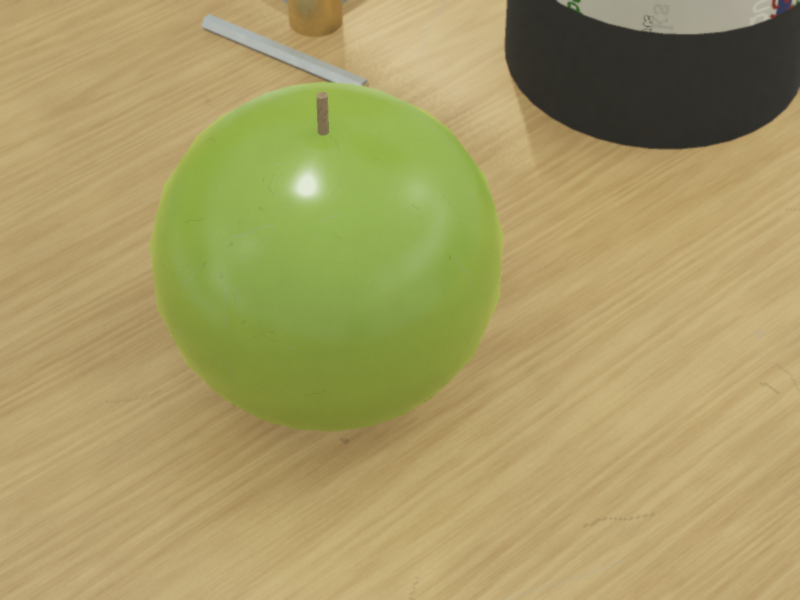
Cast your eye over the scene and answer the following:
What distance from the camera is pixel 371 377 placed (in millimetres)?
406

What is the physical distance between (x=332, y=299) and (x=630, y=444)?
0.09 meters

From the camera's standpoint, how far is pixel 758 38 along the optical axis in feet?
1.64

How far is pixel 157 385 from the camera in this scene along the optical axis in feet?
1.50

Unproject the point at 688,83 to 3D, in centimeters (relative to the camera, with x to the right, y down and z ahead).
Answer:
(7.8, -5.8, 50.3)

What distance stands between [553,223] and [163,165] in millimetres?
109

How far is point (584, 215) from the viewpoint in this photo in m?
0.50

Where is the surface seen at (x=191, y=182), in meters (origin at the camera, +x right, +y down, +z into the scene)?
(-0.046, -0.026, 0.412)

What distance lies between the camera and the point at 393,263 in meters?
0.40

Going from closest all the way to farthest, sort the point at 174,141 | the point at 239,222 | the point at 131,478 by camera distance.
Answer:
the point at 239,222 → the point at 131,478 → the point at 174,141

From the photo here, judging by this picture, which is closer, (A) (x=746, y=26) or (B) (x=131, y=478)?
(B) (x=131, y=478)

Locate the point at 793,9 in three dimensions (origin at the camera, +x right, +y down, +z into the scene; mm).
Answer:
(106, -78, 501)

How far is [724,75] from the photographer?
0.50m

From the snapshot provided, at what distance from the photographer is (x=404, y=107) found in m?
0.42

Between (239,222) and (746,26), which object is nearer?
(239,222)

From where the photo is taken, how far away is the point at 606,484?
17.12 inches

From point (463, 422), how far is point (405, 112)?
0.08 m

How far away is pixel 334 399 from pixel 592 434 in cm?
7.2

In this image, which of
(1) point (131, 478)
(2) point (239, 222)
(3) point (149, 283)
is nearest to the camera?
(2) point (239, 222)

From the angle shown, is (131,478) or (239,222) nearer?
(239,222)

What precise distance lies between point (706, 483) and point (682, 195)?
10.0cm

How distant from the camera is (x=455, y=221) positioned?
16.01 inches

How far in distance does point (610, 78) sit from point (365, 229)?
0.445 ft
